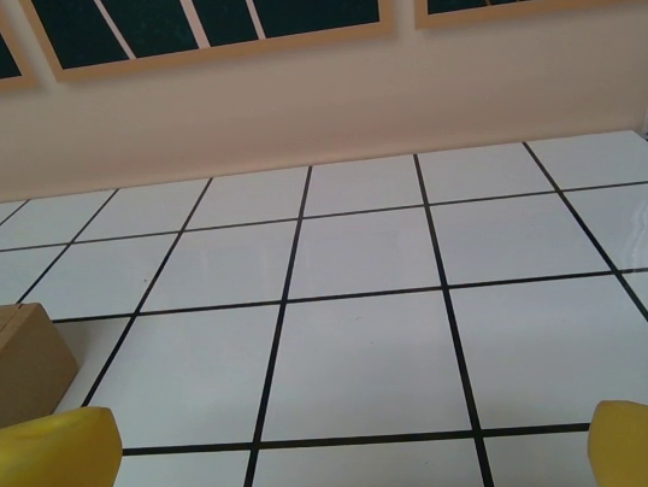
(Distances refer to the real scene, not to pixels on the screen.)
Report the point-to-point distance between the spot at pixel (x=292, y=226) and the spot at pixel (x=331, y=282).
Approx. 8.4 centimetres.
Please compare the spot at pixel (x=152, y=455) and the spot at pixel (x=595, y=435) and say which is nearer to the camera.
The spot at pixel (x=595, y=435).
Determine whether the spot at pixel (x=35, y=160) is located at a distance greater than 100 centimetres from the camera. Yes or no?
No.
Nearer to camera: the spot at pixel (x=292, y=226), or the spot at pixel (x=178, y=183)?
The spot at pixel (x=292, y=226).
